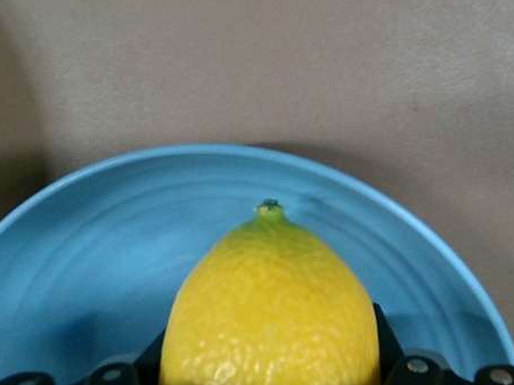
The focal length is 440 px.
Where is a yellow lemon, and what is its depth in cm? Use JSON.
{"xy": [272, 330], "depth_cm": 9.9}
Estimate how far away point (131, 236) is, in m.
0.147
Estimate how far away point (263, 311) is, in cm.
10.2
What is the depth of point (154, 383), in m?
0.115
